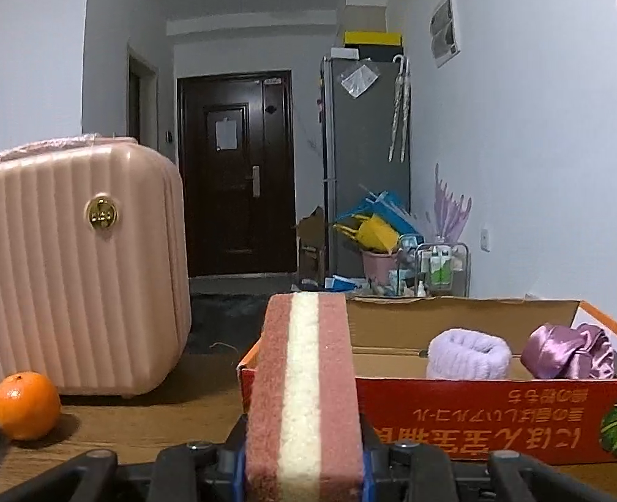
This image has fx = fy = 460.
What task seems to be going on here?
The gripper seems to be moving a striped, sponge-like block, perhaps to put it in the open box.

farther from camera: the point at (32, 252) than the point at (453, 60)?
No

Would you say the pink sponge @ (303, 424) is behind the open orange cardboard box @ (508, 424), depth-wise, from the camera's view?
No

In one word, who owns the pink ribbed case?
Unknown

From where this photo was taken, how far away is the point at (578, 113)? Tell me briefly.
In this image, the depth of the point at (578, 113) is roughly 109.1 centimeters.

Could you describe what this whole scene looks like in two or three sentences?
A wooden surface in a home holds a pink ribbed case, an orange fruit and an open cardboard box with soft lilac and purple items in it. In front, a gripper holds a pink and cream striped block. Behind are a dark door, a tall grey fridge-like cabinet and some clutter along a pale wall.

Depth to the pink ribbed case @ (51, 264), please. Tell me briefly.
The pink ribbed case @ (51, 264) has a depth from the camera of 36.1 centimeters.

